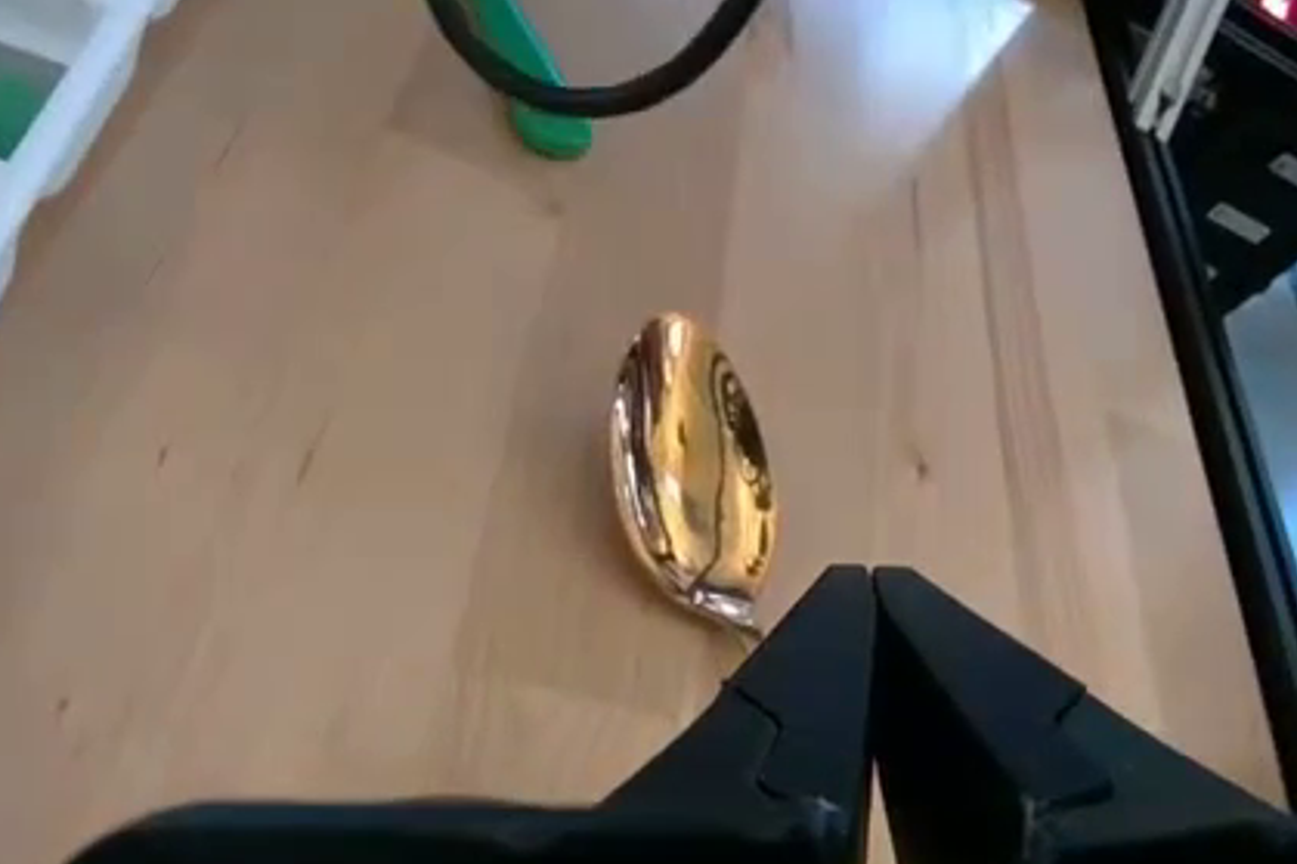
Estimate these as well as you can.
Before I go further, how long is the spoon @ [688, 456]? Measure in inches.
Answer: 2.7 in.
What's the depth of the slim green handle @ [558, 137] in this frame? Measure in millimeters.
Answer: 271 mm.
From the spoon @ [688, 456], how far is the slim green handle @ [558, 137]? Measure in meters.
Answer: 0.109 m.
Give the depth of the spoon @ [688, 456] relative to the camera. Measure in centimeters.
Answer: 21.4 cm.
